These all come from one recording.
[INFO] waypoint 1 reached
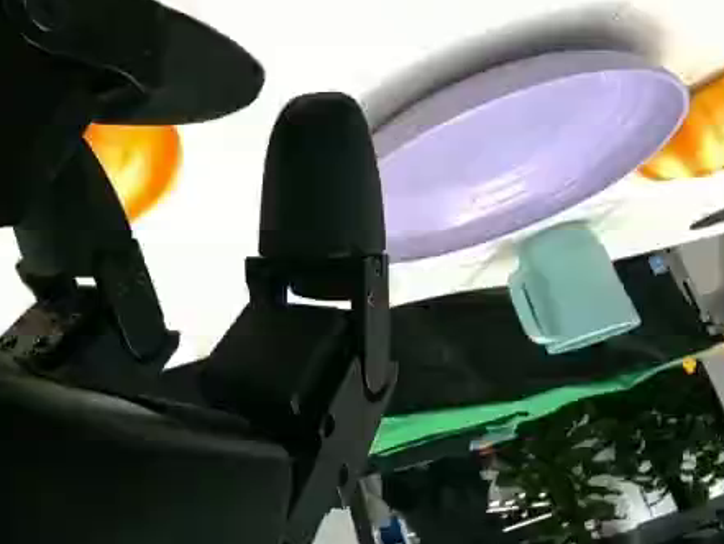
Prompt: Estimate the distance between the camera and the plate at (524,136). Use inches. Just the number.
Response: 14

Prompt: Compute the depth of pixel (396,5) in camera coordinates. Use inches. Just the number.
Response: 9

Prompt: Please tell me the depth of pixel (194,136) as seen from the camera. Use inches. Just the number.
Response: 10

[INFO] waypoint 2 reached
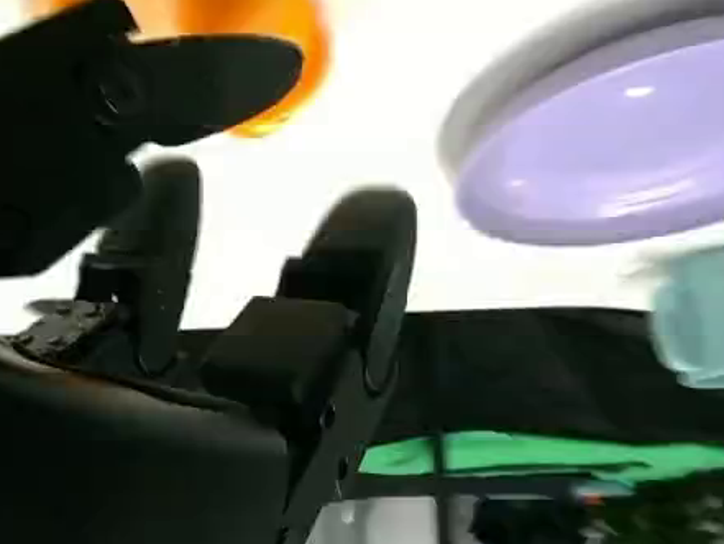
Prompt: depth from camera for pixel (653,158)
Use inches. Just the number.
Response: 14

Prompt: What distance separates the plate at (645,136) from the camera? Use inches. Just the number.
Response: 13

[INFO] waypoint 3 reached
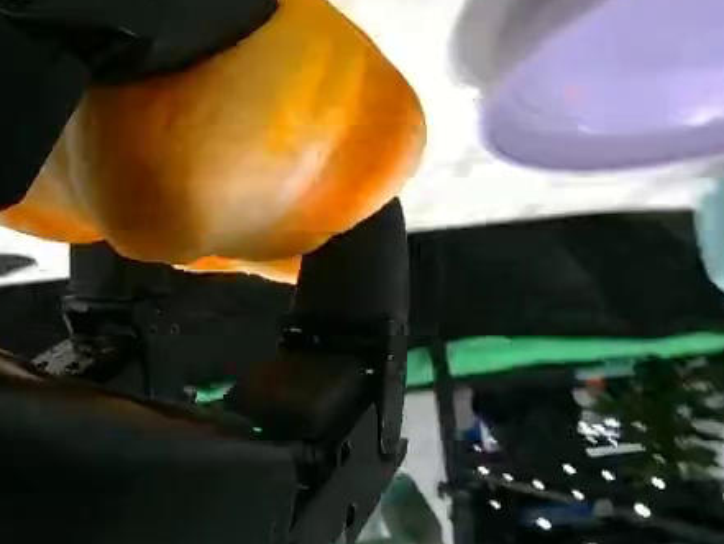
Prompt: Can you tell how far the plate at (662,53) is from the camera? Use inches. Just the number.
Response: 10

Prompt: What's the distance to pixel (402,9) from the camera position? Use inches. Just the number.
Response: 8

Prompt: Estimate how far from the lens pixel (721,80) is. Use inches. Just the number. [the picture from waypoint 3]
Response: 11

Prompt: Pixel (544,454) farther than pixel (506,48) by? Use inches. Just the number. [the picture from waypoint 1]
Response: 153

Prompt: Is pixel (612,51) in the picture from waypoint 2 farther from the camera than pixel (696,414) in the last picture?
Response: nope

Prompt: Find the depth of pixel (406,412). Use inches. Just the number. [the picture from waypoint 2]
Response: 35

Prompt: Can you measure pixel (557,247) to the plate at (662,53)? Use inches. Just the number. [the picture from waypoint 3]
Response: 25

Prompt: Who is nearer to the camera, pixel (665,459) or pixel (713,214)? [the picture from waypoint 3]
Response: pixel (713,214)

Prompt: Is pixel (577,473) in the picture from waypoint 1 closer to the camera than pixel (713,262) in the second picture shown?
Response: nope

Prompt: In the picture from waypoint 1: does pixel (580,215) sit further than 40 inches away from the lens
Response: nope

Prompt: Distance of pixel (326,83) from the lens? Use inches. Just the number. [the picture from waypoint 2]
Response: 11

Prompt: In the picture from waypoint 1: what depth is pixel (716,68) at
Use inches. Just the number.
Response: 14

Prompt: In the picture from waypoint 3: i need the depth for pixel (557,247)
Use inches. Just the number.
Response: 34

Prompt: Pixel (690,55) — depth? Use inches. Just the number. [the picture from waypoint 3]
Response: 10

